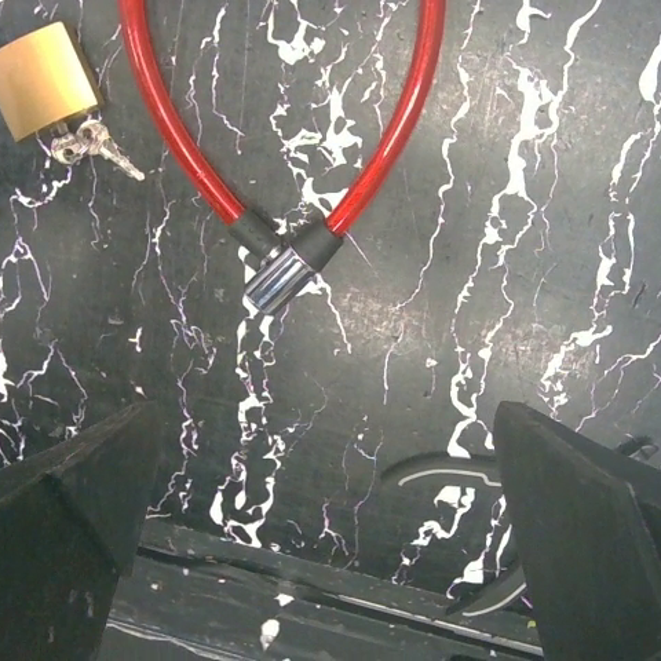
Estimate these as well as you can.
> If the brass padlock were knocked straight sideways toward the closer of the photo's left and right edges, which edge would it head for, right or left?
left
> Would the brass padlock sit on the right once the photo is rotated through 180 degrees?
yes
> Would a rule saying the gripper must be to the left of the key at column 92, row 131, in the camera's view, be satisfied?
no
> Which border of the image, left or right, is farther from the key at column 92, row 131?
right
